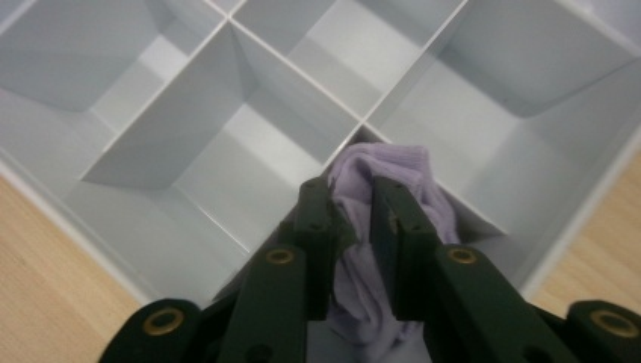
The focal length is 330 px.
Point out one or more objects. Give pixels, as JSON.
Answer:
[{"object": "purple cloth", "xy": [363, 288]}]

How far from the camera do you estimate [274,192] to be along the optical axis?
16.4cm

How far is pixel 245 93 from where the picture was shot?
0.539 ft

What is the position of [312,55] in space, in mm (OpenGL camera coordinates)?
(-4, 67, -173)

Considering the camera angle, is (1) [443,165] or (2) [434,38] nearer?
(2) [434,38]

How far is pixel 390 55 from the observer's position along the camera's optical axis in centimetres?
17.2

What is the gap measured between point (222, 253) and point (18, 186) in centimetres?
8.1

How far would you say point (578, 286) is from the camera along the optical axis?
15.7cm

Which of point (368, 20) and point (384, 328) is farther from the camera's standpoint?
point (368, 20)

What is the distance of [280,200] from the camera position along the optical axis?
16.3 centimetres

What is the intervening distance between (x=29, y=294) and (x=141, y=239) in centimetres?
10.9

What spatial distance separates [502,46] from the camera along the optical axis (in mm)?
147

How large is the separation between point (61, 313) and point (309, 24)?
191 mm

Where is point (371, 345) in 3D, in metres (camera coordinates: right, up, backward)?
(0.014, -0.046, -0.092)

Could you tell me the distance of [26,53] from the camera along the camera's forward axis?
131mm

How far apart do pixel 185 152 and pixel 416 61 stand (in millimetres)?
109

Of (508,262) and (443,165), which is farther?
(443,165)

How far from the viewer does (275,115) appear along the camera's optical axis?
0.554ft
